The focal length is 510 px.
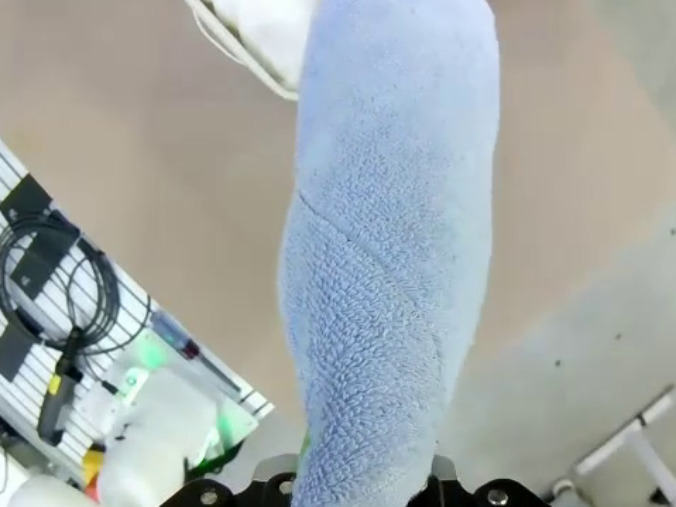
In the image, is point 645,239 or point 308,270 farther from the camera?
point 645,239

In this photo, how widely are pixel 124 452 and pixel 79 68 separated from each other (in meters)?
0.47

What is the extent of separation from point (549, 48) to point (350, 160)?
1.572 feet

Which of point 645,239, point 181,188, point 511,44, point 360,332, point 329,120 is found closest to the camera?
point 360,332

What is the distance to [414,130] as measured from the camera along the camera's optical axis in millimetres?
125

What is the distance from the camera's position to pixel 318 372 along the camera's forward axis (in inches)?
4.17

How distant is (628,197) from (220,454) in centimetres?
71.6

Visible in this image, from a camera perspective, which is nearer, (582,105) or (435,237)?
(435,237)

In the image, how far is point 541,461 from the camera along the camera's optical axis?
1774 millimetres

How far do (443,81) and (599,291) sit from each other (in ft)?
5.49

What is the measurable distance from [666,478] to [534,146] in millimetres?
1578

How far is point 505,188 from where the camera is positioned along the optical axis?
0.54m

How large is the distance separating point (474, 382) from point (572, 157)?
4.178 feet

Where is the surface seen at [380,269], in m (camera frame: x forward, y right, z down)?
(0.111, 0.009, 0.003)

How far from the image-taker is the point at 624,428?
172.9 cm

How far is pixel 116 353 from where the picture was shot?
2.494 feet

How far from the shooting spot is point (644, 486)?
181.9cm

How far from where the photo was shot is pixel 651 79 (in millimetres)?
1366

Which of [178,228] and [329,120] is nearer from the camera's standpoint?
[329,120]

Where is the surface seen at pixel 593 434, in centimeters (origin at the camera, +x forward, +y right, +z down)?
(174.1, 98.9, 69.7)

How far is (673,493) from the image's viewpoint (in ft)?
4.42

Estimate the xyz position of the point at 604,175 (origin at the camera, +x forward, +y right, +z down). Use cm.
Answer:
(53.6, 30.7, -9.3)

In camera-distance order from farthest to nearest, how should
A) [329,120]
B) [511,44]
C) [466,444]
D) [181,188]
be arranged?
[466,444] → [181,188] → [511,44] → [329,120]
